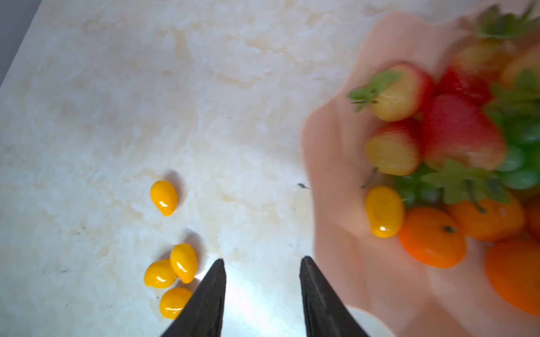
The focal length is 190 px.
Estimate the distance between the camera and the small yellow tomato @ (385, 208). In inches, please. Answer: 6.0 inches
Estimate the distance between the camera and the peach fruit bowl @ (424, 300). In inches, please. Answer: 5.7 inches
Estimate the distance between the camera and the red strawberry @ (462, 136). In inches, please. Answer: 4.9 inches
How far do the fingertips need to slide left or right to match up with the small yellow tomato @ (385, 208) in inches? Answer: right by 3.8 inches
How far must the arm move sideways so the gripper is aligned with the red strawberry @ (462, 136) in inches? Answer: right by 5.1 inches
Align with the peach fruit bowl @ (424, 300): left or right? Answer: right
